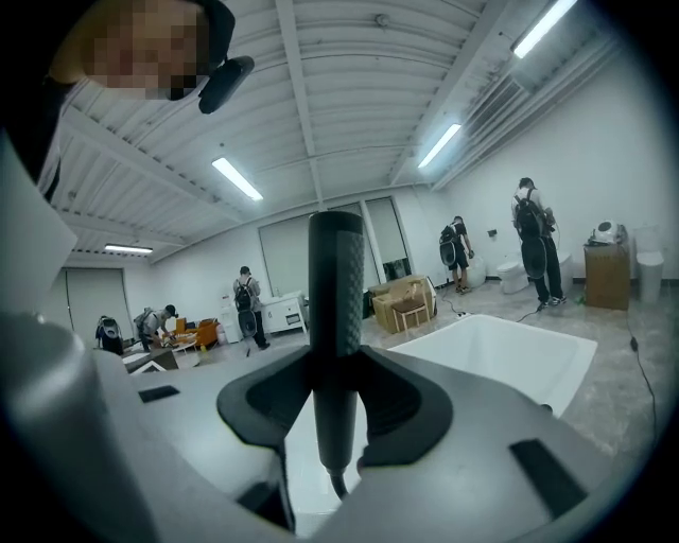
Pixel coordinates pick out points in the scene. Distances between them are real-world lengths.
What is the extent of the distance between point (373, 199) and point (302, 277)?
252.0cm

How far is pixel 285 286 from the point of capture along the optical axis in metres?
3.683

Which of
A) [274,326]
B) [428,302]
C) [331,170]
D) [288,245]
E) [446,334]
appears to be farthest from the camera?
[288,245]

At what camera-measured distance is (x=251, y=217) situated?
3386 mm

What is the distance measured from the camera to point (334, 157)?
233.8cm

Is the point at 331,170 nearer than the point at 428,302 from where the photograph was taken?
No

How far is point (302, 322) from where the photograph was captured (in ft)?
10.124

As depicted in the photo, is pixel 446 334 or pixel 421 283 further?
pixel 421 283

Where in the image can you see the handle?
(336, 286)

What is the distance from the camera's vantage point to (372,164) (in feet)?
9.095

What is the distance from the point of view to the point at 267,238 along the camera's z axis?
3.690 m

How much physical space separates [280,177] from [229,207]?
130.8 cm

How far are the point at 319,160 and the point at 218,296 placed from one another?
396.4cm

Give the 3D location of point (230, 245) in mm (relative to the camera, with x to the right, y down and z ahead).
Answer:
(-2757, -609, 3605)

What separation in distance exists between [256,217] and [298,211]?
3.320 ft

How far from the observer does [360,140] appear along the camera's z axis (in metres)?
2.053

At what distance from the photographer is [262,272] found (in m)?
3.635

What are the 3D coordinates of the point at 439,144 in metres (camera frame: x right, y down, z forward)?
(1.542, -1.920, 1.858)
